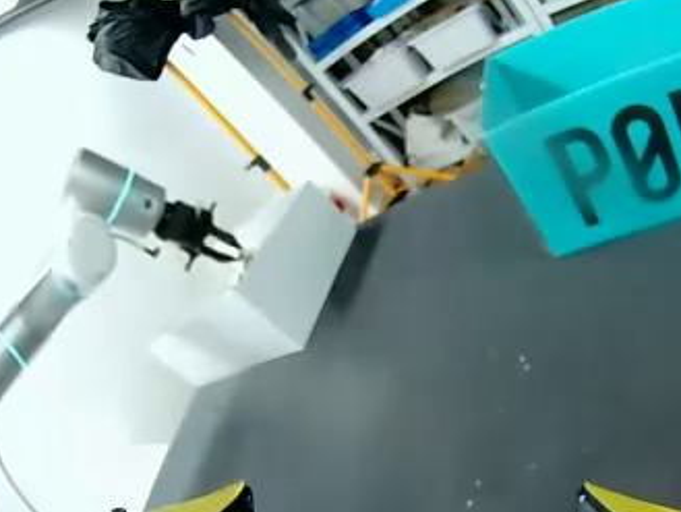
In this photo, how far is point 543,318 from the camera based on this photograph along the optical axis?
368mm

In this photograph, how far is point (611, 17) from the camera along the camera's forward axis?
444 millimetres

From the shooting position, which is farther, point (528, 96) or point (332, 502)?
point (528, 96)

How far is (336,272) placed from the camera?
0.763 meters

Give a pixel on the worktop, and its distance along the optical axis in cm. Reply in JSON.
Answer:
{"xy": [582, 367], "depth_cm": 29.9}

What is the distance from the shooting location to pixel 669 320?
0.875ft

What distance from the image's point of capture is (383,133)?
9.059 feet

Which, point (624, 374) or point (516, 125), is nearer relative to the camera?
point (624, 374)

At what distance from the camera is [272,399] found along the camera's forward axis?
2.019 feet

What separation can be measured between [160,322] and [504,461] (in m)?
1.699

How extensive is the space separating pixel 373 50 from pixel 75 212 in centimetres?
249.7

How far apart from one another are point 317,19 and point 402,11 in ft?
2.846

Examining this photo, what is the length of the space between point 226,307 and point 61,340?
3.995 ft

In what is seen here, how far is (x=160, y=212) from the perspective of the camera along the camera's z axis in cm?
70.7

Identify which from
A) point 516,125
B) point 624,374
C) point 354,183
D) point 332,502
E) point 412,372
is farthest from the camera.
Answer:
point 354,183

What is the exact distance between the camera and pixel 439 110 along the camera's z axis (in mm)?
2469

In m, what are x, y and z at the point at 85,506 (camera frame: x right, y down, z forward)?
(-1.017, 0.854, 1.252)

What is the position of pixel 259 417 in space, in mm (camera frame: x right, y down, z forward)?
(-124, 229, 604)
